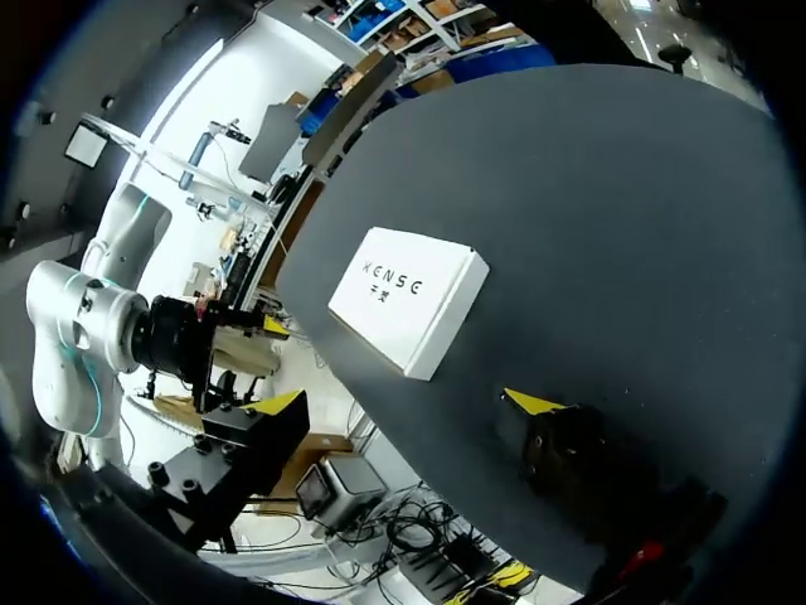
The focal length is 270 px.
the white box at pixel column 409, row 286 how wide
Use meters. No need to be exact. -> 0.13 meters
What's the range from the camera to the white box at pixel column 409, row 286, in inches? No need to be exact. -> 11 inches
